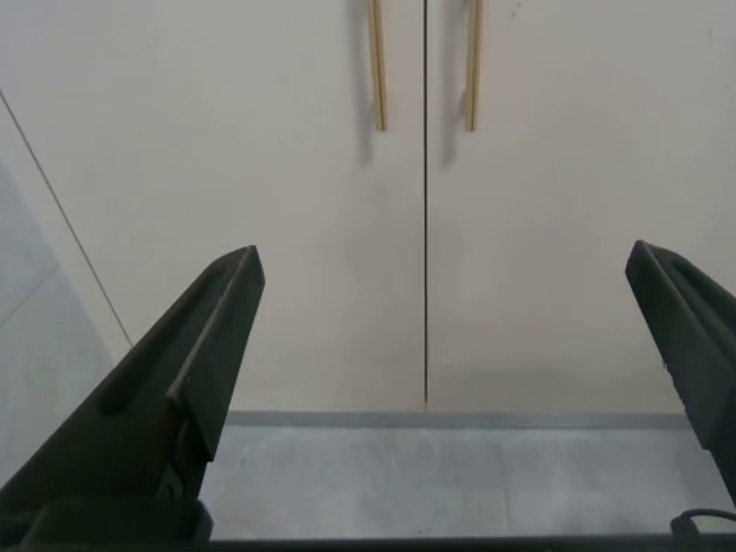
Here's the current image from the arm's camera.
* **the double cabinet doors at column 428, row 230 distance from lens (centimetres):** 55.1
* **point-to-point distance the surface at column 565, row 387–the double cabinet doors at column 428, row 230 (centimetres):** 32.9
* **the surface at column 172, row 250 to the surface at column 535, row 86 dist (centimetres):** 43.3
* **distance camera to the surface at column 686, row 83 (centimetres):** 42.8
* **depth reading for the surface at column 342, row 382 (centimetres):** 72.0
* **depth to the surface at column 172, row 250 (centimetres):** 60.1
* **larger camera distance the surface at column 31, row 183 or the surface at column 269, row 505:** surface at column 269, row 505
